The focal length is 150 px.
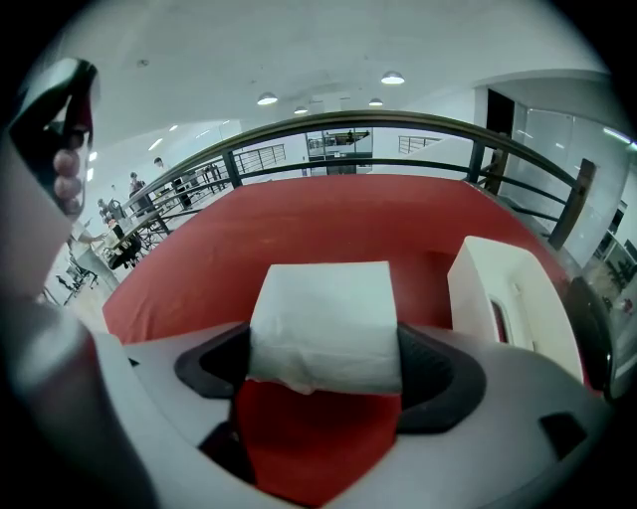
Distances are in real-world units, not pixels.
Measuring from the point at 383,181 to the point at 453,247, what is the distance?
0.39 meters

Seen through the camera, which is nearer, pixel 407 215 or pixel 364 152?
pixel 407 215

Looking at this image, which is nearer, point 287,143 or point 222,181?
point 222,181

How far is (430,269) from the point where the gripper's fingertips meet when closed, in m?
0.19

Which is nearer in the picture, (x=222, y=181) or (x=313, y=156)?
(x=222, y=181)

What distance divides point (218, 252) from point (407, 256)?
1.166ft

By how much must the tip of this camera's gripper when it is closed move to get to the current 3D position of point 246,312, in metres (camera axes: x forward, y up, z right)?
(0.064, -0.026, -0.086)

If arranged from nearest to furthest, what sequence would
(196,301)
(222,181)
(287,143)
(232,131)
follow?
1. (196,301)
2. (232,131)
3. (222,181)
4. (287,143)

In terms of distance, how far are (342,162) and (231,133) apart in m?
0.69

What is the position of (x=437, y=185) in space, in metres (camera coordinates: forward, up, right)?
(0.456, 0.247, 0.447)

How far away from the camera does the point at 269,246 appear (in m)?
0.27

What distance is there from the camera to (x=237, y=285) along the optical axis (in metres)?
0.21

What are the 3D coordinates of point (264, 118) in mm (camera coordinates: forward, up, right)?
(617, 700, -294)

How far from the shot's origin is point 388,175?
56.9 cm

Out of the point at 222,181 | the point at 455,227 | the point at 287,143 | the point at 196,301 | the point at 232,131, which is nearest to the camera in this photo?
the point at 196,301

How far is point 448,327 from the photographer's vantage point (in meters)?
0.12

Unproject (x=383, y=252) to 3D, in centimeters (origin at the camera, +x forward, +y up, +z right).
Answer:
(22.8, -0.3, 10.2)

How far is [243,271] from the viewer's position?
0.749 ft

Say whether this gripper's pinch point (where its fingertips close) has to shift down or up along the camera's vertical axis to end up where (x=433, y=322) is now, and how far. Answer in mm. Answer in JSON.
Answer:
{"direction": "down", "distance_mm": 27}

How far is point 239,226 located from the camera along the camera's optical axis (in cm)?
36.0

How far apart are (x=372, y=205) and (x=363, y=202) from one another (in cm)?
3.0

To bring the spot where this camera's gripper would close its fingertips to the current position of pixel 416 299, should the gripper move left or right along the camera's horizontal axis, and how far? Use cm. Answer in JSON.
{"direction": "right", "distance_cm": 12.4}

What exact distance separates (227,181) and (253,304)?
3.314ft

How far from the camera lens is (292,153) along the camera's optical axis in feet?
23.23

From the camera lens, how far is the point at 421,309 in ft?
0.48

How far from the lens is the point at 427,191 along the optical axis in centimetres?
41.1

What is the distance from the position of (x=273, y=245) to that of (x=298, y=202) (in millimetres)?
200
